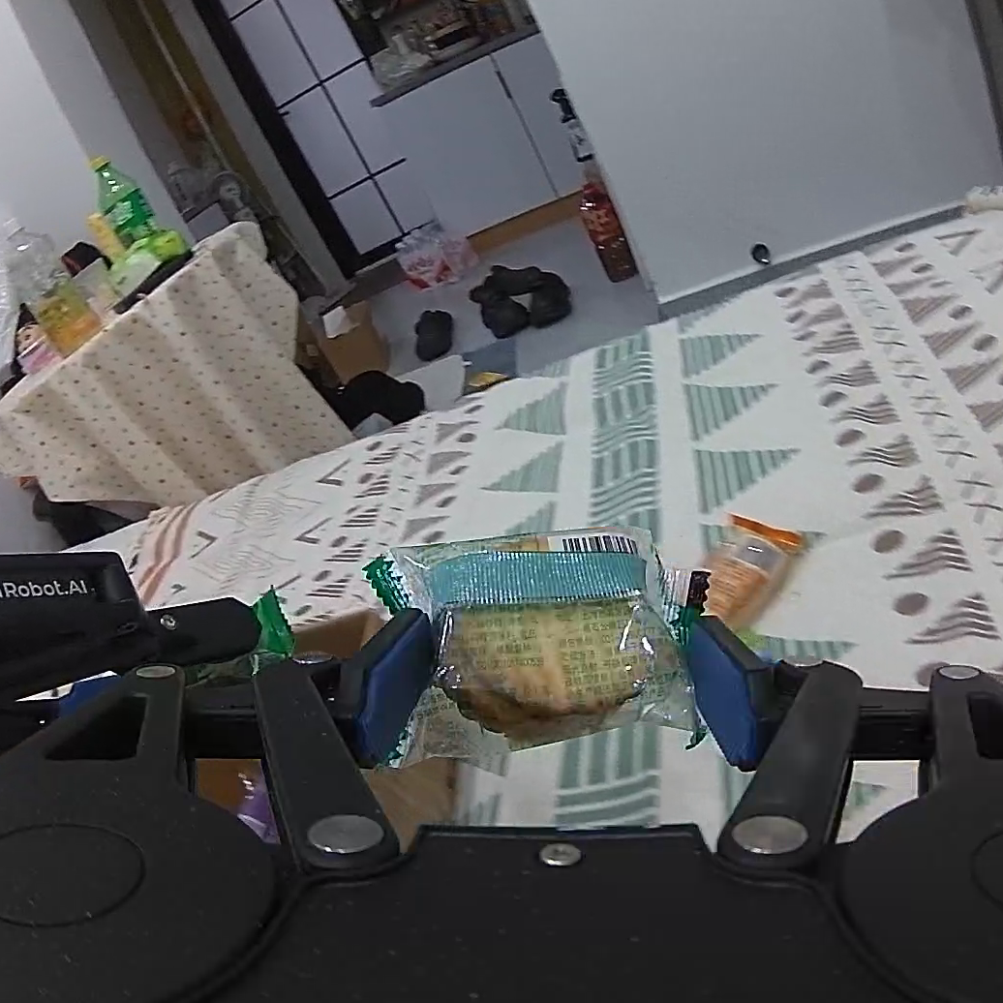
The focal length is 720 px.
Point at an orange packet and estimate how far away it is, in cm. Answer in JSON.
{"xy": [753, 565], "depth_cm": 37.4}
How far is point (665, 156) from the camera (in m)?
1.47
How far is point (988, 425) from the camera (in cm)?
39.0
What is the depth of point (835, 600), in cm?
35.4
